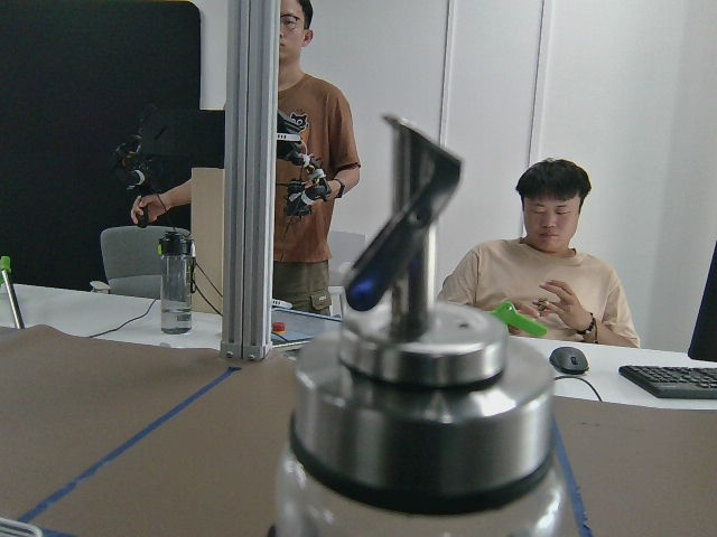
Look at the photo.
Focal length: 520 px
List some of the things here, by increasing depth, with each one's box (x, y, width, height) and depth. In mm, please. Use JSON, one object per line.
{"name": "glass pump bottle", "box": [277, 119, 302, 418], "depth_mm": 207}
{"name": "black keyboard", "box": [618, 366, 99, 33], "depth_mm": 990}
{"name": "black computer mouse", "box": [550, 347, 39, 28], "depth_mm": 1081}
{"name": "green plastic object", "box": [492, 301, 56, 36], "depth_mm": 1145}
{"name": "clear water bottle", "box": [158, 232, 37, 103], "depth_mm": 1189}
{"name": "black monitor", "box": [140, 109, 85, 60], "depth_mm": 1370}

